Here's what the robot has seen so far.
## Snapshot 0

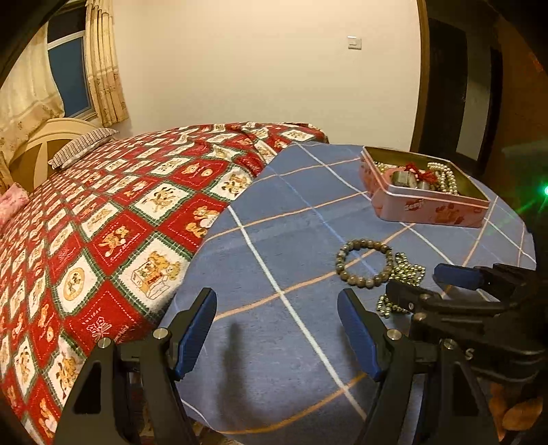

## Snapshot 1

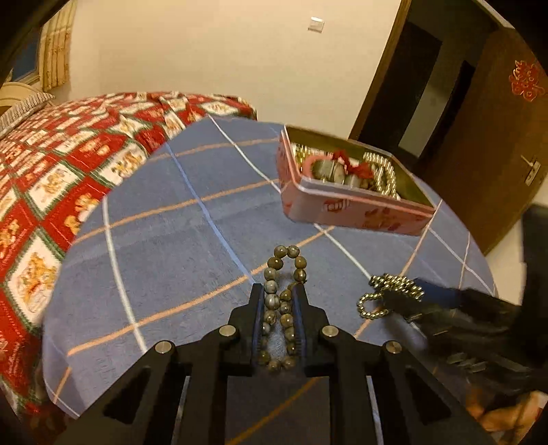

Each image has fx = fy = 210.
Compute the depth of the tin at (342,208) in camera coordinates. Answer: Approximately 19.7 cm
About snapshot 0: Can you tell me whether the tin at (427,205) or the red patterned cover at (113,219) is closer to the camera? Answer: The tin
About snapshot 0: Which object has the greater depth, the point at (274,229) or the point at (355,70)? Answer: The point at (355,70)
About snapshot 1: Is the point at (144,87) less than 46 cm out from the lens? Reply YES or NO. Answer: NO
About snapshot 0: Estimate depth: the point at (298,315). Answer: Approximately 14.9 cm
